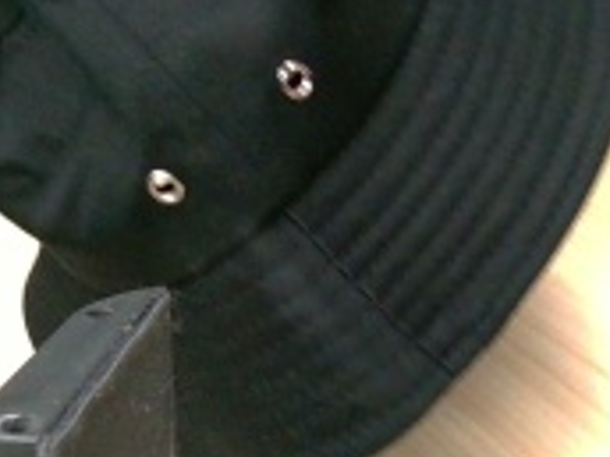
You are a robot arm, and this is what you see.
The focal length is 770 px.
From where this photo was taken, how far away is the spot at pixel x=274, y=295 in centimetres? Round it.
20 cm

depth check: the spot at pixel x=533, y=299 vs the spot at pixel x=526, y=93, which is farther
the spot at pixel x=533, y=299

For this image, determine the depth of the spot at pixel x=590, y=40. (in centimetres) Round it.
23 cm

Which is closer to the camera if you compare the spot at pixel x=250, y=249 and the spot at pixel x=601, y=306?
the spot at pixel x=250, y=249

